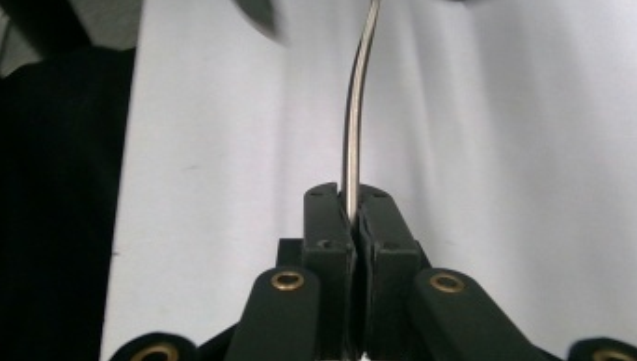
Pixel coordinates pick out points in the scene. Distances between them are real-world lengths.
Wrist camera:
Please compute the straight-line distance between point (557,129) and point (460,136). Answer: 3.7 centimeters
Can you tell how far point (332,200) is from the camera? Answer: 10.0 centimeters
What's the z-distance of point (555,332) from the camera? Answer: 13.5 centimeters
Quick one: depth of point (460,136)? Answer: 16.4 centimeters
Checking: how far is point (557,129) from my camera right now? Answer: 16.2 centimeters
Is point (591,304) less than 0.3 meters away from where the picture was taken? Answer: yes
